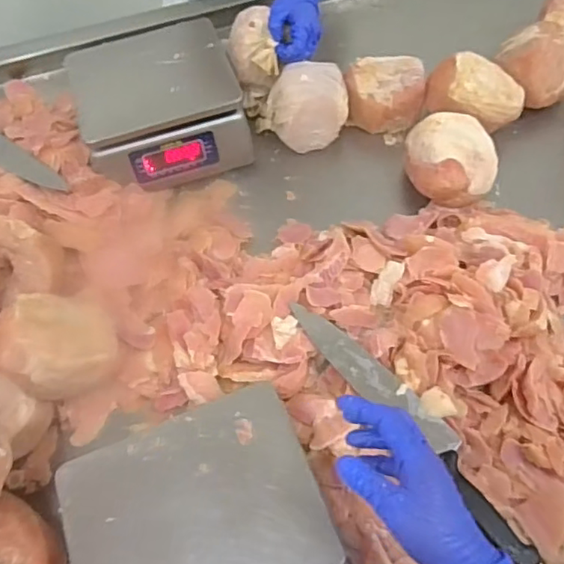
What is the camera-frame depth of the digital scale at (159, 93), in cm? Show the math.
Edge pixels: (80, 133), (240, 88)
Actual size across the view ≈ 24.5 cm
Apparent size = √((240 - 80)² + (133 - 88)²) = 166 px
Focal length ≈ 580 px
Depth = focal length × actual size / apparent size = 580 × 24.5 / 166 = 85.6 cm
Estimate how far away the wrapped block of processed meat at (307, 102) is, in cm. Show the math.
Edge pixels: (256, 120), (346, 120)
Actual size across the view ≈ 13.4 cm
Apparent size = 346 - 256 = 90 px
Depth = focal length × actual size / apparent size = 580 × 13.4 / 90 = 86.4 cm
